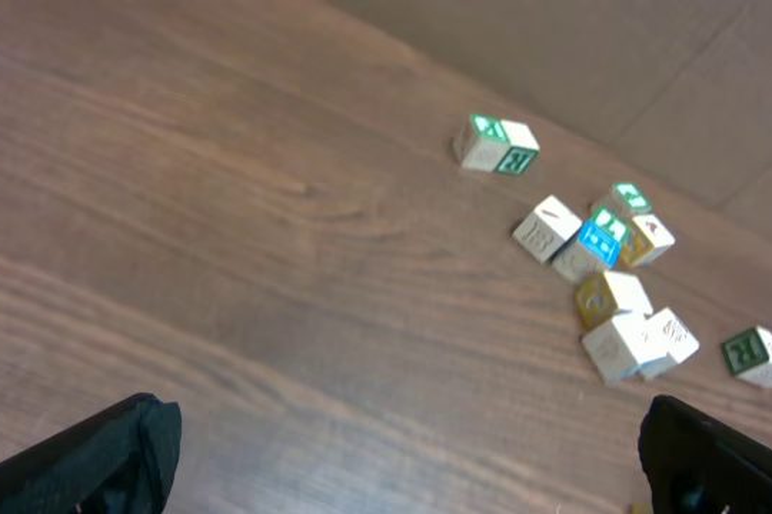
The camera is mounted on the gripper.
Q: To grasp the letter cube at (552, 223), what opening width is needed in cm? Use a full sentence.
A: To grasp the letter cube at (552, 223), the gripper must open about 4.0 cm.
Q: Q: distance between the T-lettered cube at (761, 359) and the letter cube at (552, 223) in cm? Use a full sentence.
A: The 3D distance between the T-lettered cube at (761, 359) and the letter cube at (552, 223) comes to 17.6 cm.
